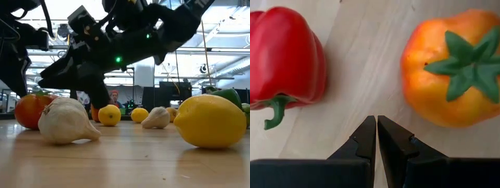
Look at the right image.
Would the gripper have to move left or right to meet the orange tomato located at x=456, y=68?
right
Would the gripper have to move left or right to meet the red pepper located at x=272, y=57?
left
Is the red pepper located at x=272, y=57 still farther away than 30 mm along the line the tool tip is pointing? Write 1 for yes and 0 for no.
0
